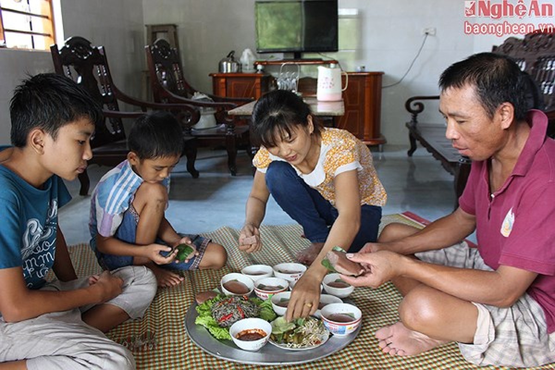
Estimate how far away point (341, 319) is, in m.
1.43
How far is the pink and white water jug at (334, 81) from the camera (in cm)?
362.7
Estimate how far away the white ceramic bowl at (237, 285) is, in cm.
168.2
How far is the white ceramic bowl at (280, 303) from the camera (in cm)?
150.0
